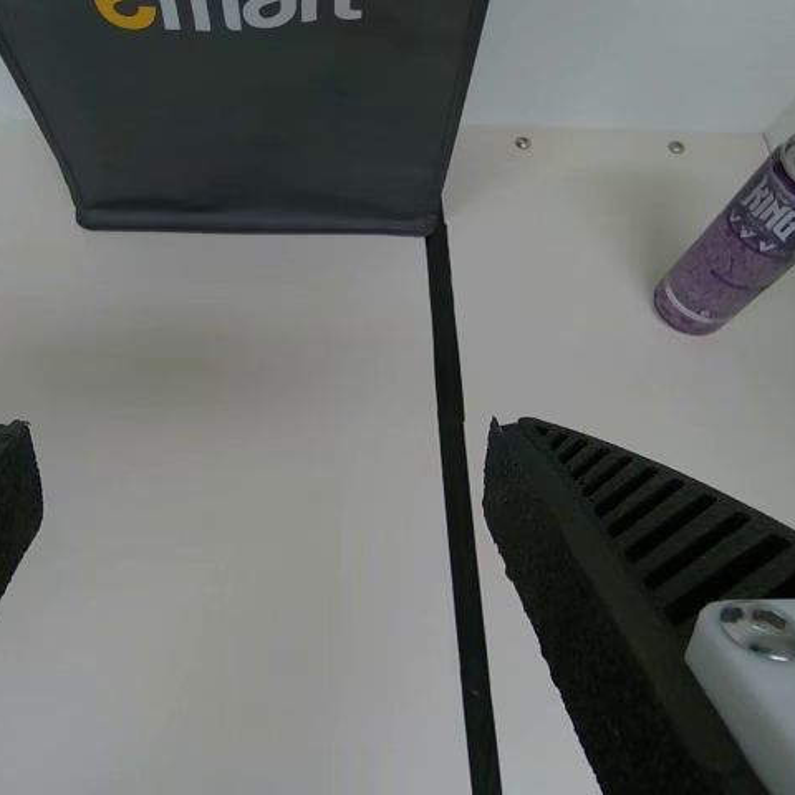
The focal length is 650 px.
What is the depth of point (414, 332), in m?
0.50
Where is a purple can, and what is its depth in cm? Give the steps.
Pixel: (747, 240)
Endpoints: (726, 207), (792, 264)
Apparent span = √((792 − 726)² + (264 − 207)²) = 87 px
True span ≈ 5.3 cm
Distance from the camera = focal length × true span / apparent span = 650 × 5.3 / 87 = 39.6 cm
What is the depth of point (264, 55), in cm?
40.1
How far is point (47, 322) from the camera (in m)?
0.50
